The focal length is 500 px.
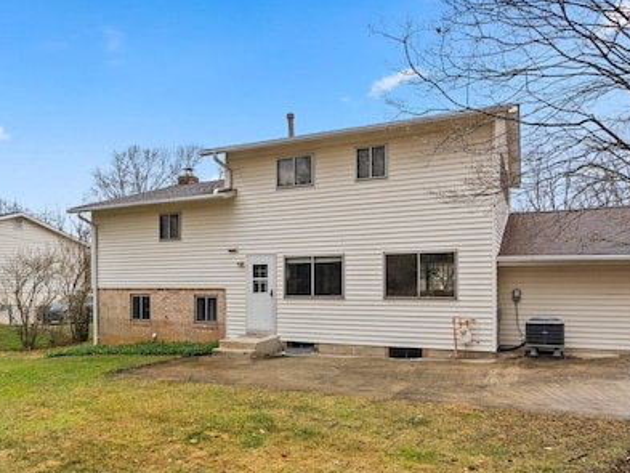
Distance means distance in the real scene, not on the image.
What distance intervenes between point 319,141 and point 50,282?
10.5m

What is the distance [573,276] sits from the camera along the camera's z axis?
10.7 meters

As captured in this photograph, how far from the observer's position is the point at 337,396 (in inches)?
279

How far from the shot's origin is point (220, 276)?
12923 mm

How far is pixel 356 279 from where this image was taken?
37.4 ft

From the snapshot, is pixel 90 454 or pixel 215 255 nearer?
pixel 90 454

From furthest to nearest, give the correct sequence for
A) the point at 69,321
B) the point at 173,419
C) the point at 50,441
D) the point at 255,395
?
the point at 69,321, the point at 255,395, the point at 173,419, the point at 50,441

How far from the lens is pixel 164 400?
6.92 meters

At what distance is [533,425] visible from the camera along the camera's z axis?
5505 mm

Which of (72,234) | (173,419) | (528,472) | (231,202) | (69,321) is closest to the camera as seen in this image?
(528,472)

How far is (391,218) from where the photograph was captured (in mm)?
11098

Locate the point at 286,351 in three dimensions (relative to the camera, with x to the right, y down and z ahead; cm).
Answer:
(-71, 282, 1189)

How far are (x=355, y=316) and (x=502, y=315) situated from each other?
131 inches

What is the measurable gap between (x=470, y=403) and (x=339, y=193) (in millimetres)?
6164

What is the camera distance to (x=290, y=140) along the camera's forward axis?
11715 mm

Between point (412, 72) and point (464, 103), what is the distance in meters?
0.59

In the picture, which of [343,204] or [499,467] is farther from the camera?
[343,204]

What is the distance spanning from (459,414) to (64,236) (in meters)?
25.4

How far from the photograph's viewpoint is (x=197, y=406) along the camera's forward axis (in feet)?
21.4

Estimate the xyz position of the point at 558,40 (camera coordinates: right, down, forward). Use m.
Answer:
(2.15, -1.72, 4.52)

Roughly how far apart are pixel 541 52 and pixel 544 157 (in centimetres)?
94

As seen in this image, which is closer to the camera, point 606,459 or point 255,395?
point 606,459

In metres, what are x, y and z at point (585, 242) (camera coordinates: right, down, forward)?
(5.81, 0.16, 10.73)
